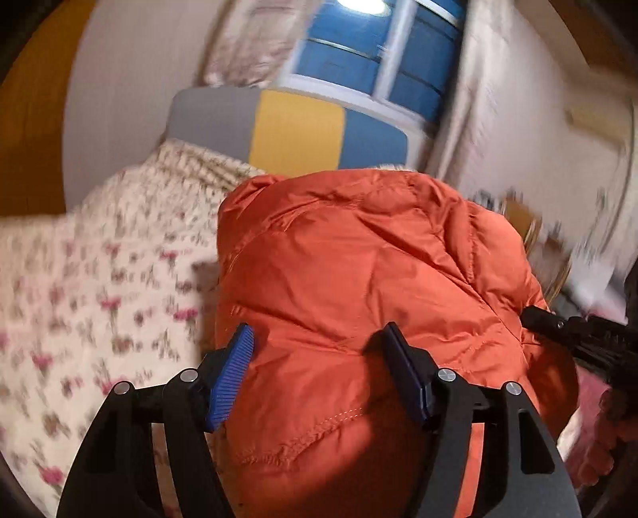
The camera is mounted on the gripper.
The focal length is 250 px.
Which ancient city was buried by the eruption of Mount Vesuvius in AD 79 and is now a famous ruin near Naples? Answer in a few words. Pompeii
Estimate depth: the orange puffer jacket at (359,259). 14.9 cm
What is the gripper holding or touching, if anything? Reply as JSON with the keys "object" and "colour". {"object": "puffer jacket", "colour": "orange"}
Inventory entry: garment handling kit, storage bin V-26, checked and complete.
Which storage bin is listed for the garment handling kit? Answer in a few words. Bin V-26
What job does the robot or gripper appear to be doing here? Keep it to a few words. Handling a jacket on a bed
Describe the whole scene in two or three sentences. A puffy orange jacket is bunched up in front of a dark gripper in a bedroom. Behind it is a bed with a cream floral cover and a headboard in grey, yellow and blue. A window with light curtains is at the back, and part of another dark gripper and a hand can be seen on the right.
